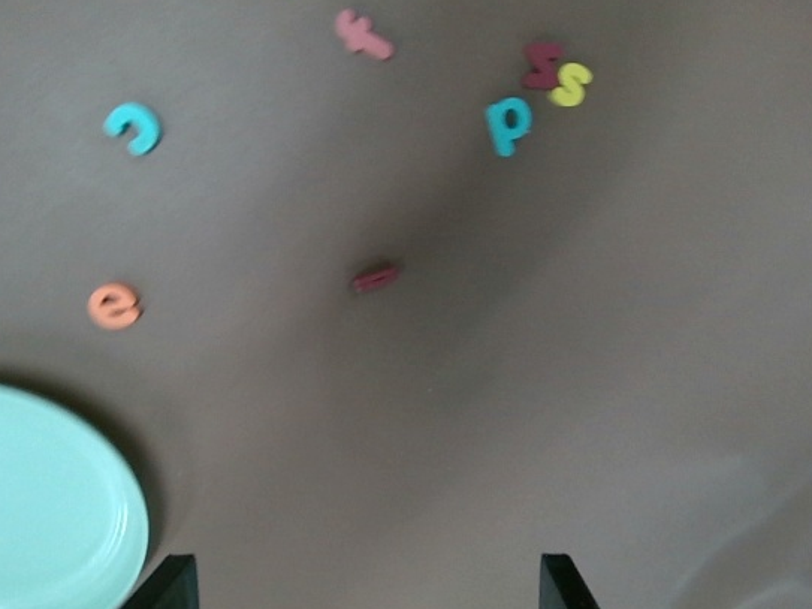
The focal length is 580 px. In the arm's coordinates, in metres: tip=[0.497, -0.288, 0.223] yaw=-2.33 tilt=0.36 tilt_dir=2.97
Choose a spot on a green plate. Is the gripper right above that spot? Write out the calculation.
Green plate: at (35, 509)
Spot straight below the gripper: (316, 312)
Error right in the picture ≈ -0.190 m
Error up in the picture ≈ -0.111 m
Picture right, in the arm's axes = (cos(yaw), sin(yaw)) = (cos(-2.33), sin(-2.33)) = (-0.688, -0.725)
Picture up, in the arm's axes = (-sin(yaw), cos(yaw)) = (0.725, -0.688)
Move = error right · picture right + error up · picture up = -0.190 · (-0.688, -0.725) + (-0.111) · (0.725, -0.688) = (0.050, 0.214) m
New position = tip + move = (0.497, -0.288) + (0.050, 0.214) = (0.547, -0.074) m
Distance to move = √(0.050² + 0.214²) = 0.220 m
Lined up (within 0.02 m)? 0.220 ≥ 0.02, so no
